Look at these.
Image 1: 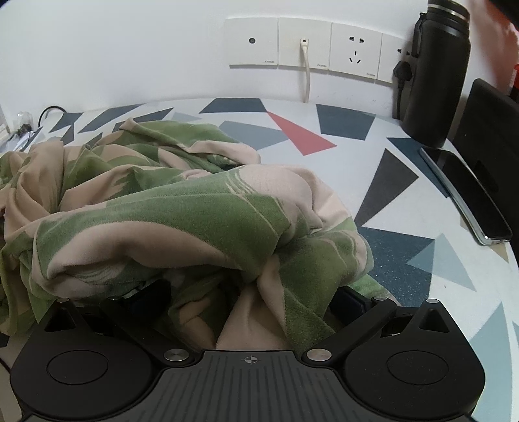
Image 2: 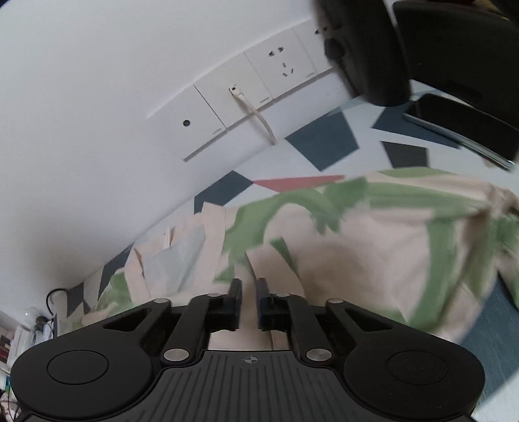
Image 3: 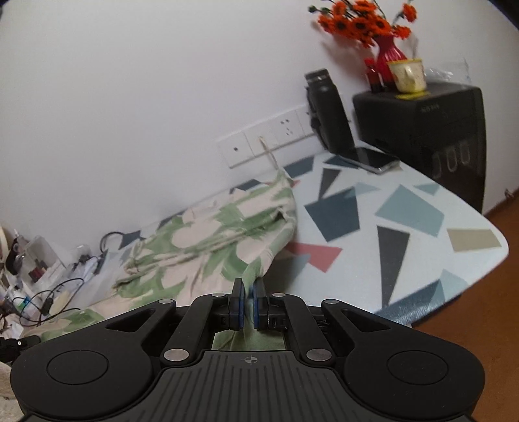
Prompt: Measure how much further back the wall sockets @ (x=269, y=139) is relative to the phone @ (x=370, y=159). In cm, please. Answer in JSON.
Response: {"value_cm": 19.0}

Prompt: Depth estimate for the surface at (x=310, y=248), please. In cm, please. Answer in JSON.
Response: {"value_cm": 39.6}

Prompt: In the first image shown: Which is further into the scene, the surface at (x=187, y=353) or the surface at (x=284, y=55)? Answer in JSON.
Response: {"value": "surface at (x=284, y=55)"}

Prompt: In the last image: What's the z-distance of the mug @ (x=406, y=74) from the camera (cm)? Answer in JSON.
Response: {"value_cm": 40.2}

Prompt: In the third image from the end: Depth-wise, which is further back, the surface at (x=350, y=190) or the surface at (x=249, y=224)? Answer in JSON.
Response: {"value": "surface at (x=350, y=190)"}

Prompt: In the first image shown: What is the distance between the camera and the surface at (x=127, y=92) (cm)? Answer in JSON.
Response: {"value_cm": 41.3}

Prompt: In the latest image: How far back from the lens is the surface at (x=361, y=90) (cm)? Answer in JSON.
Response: {"value_cm": 64.5}

